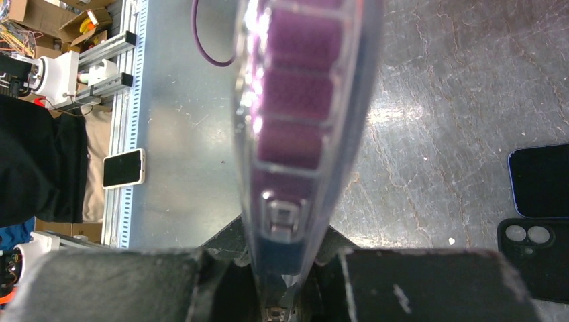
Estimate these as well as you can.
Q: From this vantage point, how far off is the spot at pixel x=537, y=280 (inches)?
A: 11.1 in
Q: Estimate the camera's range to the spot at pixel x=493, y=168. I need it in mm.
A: 312 mm
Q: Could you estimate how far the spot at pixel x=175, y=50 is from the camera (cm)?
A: 63.4 cm
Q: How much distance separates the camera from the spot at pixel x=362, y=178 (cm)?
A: 38.8 cm
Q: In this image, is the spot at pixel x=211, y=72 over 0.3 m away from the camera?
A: yep
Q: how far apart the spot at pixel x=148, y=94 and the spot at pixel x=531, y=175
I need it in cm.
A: 70.4 cm
